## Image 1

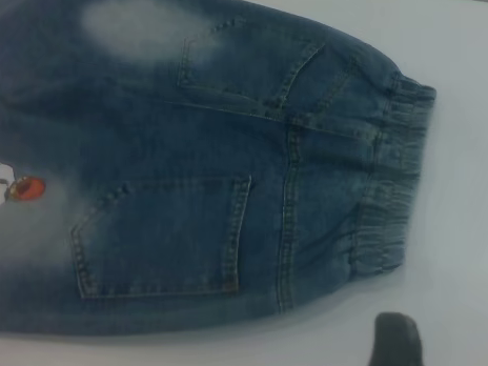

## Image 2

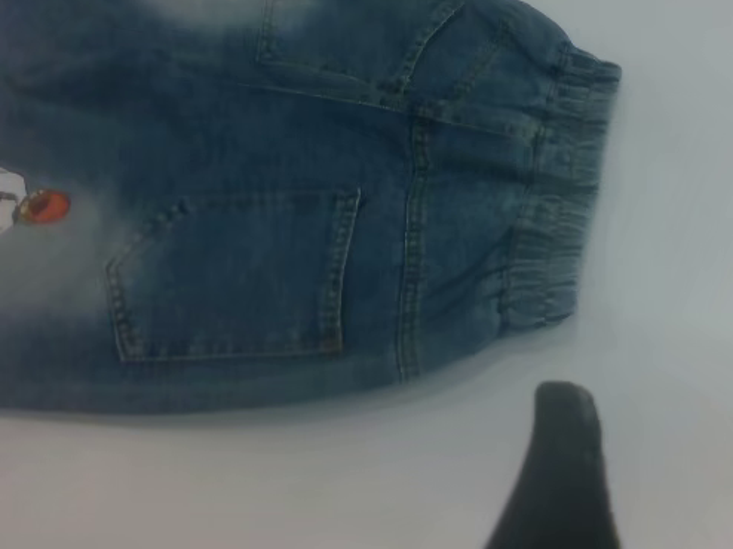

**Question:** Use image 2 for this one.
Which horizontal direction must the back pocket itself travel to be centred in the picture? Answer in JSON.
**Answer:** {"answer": "right"}

